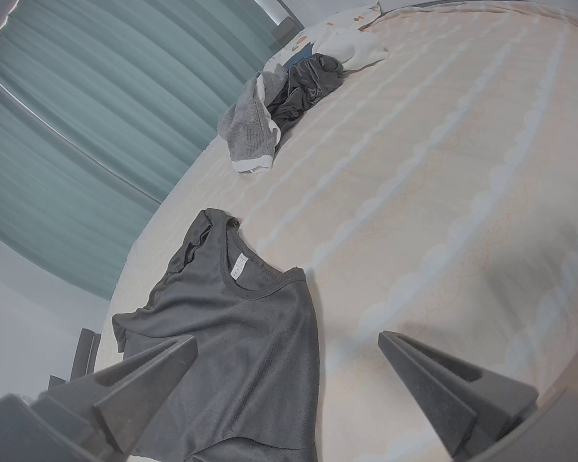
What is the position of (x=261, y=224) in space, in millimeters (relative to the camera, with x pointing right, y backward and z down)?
(-37, -270, -8)

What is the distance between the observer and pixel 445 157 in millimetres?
145

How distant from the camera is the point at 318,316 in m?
0.150

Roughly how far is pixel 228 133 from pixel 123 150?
1515 millimetres

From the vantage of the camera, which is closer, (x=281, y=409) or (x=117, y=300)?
(x=281, y=409)

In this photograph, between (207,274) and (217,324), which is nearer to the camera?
(217,324)

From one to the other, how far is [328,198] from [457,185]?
125 mm

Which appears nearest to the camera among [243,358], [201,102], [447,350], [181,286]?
[447,350]

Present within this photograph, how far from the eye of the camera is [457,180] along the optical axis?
0.424 ft

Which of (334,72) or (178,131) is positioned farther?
(178,131)

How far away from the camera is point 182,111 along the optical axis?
49.31 inches

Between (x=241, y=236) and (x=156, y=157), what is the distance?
62.24 inches

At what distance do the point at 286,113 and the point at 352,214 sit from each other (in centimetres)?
31.0

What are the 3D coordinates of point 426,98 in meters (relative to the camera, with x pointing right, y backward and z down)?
(0.172, -0.194, -0.167)

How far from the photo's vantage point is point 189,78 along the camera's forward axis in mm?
1133

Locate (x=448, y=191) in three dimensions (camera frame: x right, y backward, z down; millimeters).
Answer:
(125, -132, -32)

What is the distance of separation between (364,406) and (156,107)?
1.798m

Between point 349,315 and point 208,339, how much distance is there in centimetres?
17.6

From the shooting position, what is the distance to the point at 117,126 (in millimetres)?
1102

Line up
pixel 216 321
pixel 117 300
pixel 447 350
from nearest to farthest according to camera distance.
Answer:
pixel 447 350, pixel 216 321, pixel 117 300

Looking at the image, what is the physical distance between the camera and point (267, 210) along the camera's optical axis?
281 millimetres

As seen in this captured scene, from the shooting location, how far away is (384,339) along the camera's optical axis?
81 millimetres

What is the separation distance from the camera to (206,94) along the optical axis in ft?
4.084
